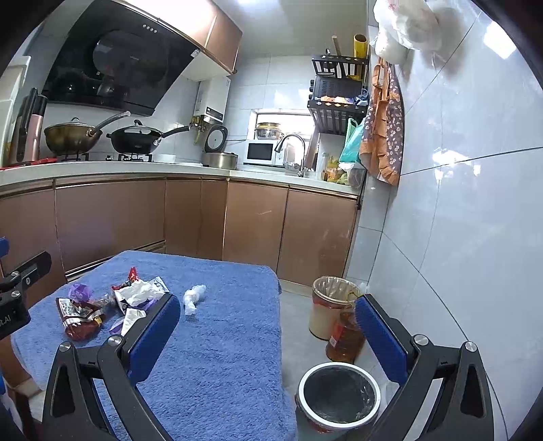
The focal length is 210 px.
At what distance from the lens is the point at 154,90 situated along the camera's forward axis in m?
0.95

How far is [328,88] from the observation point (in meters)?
1.13

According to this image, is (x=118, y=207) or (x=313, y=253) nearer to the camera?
(x=118, y=207)

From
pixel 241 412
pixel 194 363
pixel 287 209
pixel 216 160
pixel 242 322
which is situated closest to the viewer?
pixel 241 412

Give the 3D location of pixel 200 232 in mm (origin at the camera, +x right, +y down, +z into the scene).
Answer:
(-421, -17, 1244)

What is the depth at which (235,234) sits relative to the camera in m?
1.49

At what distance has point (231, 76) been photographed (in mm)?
1732

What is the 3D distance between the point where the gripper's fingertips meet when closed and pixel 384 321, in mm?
72

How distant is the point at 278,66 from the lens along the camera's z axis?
5.219 ft

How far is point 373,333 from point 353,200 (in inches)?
47.58

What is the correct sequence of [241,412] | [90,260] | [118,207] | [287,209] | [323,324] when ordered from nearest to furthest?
1. [241,412]
2. [90,260]
3. [118,207]
4. [323,324]
5. [287,209]

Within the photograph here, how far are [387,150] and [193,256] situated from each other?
1215 mm

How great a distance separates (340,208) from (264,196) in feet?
1.61

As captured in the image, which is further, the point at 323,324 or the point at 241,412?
the point at 323,324

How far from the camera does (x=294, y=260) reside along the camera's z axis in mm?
1383

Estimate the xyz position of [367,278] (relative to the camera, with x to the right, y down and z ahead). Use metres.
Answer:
(0.562, 0.243, 1.075)

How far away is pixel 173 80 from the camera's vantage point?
97.5 cm

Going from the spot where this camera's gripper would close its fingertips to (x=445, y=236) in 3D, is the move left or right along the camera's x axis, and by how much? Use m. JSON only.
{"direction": "right", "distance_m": 0.396}

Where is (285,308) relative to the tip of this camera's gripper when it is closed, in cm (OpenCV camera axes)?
(10.7, 42.5, 113.2)

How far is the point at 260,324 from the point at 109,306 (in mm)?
341

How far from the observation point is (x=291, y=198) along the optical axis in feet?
4.27

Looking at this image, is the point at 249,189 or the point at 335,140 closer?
the point at 249,189

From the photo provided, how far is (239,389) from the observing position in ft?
0.82

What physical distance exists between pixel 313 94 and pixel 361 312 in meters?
1.47

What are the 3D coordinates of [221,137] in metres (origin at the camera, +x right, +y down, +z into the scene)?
(-0.457, -0.939, 1.805)

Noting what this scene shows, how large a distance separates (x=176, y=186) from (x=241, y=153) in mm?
1113

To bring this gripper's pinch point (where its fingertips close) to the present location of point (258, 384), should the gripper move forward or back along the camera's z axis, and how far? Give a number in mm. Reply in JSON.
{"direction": "forward", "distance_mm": 138}
